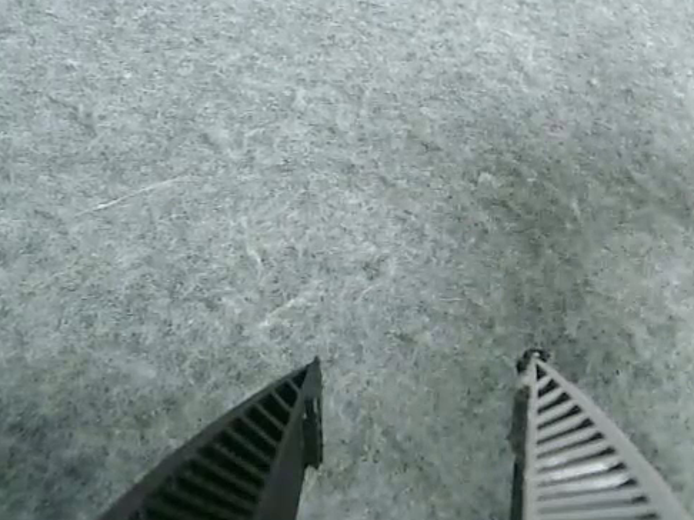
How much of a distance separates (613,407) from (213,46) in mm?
211

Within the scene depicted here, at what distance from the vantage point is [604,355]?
235mm

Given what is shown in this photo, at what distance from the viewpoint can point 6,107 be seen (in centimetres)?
22.6

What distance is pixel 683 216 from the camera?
294 millimetres

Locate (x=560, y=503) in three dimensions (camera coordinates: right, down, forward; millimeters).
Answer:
(30, 35, 91)

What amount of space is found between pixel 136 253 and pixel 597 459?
15.4cm

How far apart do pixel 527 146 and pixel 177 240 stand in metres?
0.166

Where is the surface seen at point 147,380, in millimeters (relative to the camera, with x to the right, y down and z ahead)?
(-57, 34, 183)

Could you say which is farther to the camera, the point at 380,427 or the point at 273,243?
the point at 273,243

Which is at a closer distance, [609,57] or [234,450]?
[234,450]

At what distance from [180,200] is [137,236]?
0.021 meters

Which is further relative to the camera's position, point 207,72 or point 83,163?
point 207,72

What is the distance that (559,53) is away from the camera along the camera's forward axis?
346mm

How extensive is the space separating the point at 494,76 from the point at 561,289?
0.123 meters

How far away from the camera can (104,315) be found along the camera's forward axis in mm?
191

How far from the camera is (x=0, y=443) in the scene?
164 millimetres

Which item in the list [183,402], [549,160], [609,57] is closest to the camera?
[183,402]

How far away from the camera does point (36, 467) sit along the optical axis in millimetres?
163

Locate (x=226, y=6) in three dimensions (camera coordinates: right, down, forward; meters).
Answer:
(-0.053, -0.112, 0.291)

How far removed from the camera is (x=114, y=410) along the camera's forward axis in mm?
176

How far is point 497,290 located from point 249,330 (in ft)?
0.313

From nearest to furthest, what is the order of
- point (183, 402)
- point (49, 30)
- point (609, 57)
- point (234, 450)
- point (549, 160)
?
point (234, 450) → point (183, 402) → point (49, 30) → point (549, 160) → point (609, 57)

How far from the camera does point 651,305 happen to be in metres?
0.256
